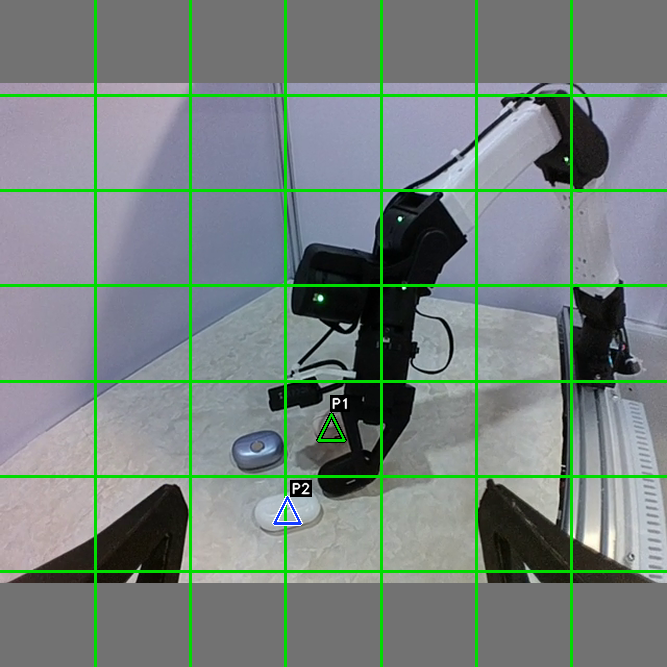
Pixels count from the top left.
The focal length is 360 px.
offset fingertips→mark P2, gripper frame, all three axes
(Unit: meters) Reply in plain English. I'd say 0.044 metres to the left, 0.208 metres down and 0.149 metres forward.
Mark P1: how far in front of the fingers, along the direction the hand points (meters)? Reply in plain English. 0.281 metres forward.
